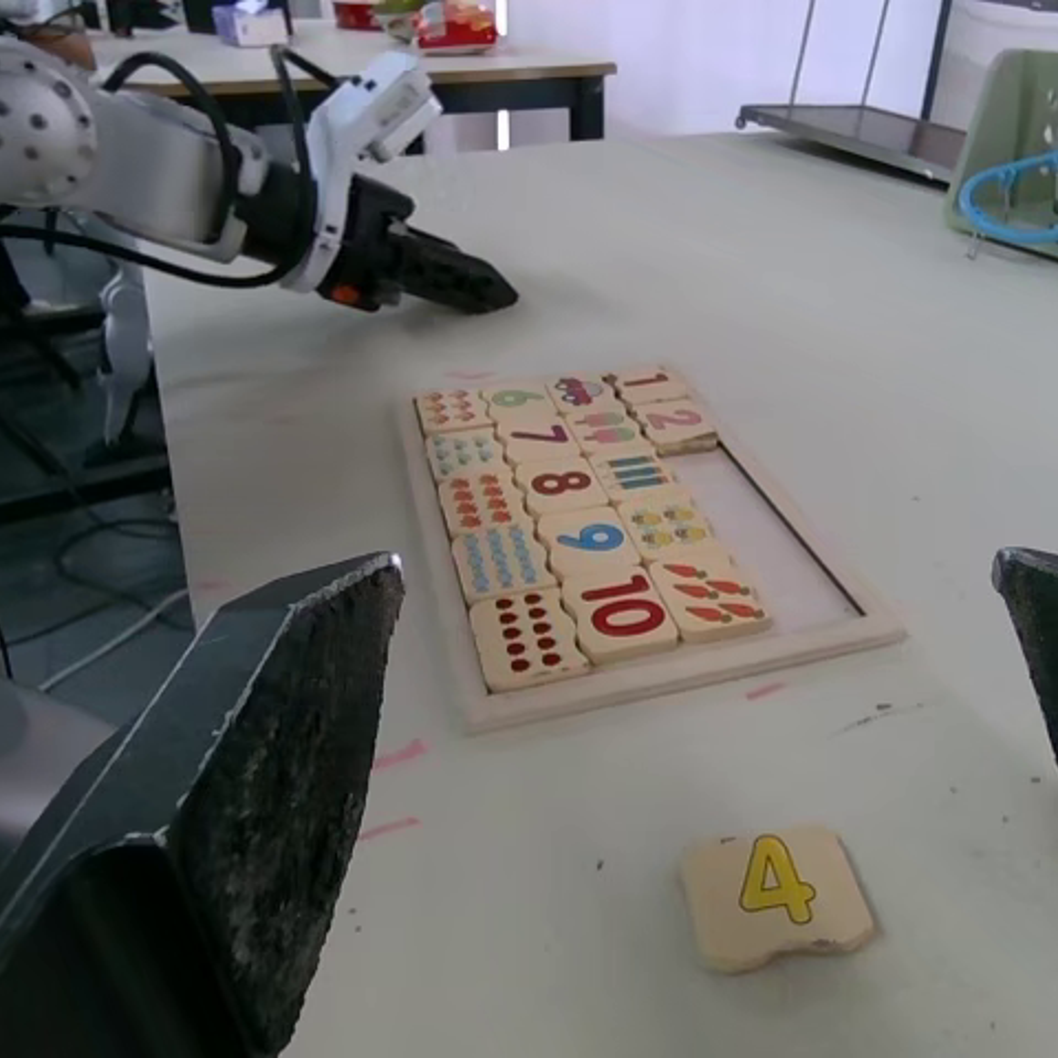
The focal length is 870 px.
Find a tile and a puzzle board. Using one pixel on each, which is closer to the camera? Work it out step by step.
Tile: pixel (772, 893), depth ≈ 17.9 cm
Puzzle board: pixel (620, 556), depth ≈ 27.6 cm
Depths: 17.9 < 27.6
Closer to the camera: tile
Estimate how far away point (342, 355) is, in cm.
42.2
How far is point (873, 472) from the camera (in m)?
0.332
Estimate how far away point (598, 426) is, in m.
0.349
